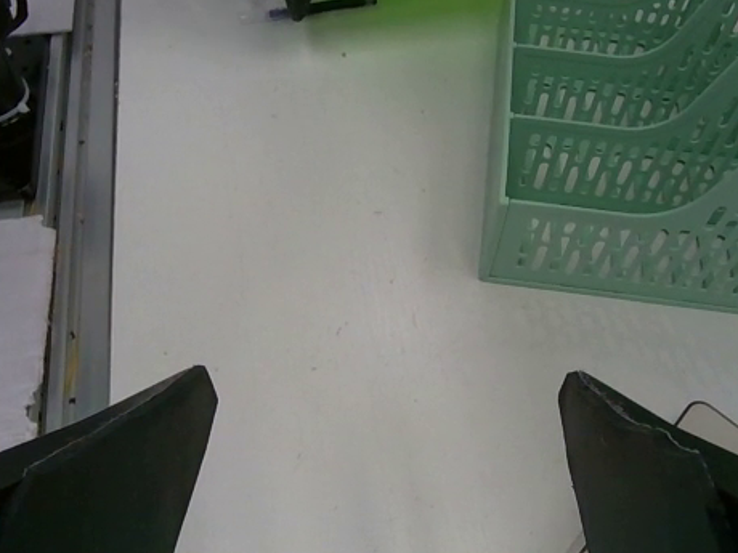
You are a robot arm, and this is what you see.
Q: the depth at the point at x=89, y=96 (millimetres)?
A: 604
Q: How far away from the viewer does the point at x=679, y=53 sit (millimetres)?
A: 470
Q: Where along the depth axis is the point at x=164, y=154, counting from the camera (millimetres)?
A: 545
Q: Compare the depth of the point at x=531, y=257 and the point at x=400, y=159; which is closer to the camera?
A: point at x=531, y=257
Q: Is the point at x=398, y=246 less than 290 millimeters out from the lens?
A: no
